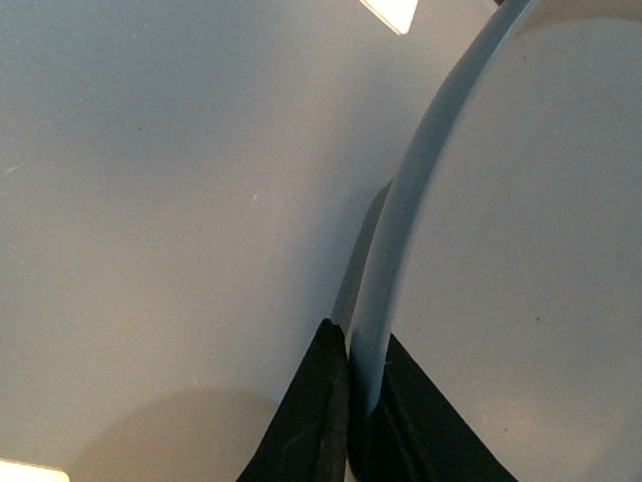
The plate located at 582,269 appears at a camera distance of 14.7 cm.
From the look of it, the point at 441,443 is 7.3 cm from the camera.
The distance between the lens and the point at 564,218 is 14.0 cm.
